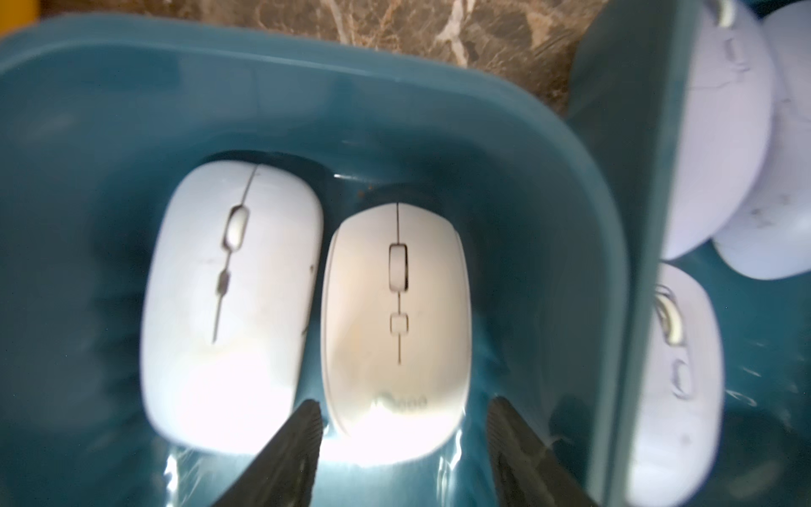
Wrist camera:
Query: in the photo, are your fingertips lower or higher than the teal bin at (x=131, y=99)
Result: In the photo, the fingertips appear lower than the teal bin at (x=131, y=99).
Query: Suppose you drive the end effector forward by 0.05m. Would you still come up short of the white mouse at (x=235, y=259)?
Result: No.
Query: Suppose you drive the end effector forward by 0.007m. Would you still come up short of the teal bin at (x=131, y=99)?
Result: Yes.
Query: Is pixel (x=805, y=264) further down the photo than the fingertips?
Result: No.
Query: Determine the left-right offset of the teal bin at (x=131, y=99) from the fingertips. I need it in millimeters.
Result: It comes to 70mm left.
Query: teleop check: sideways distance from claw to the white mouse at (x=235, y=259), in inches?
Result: Should be 2.4in left.
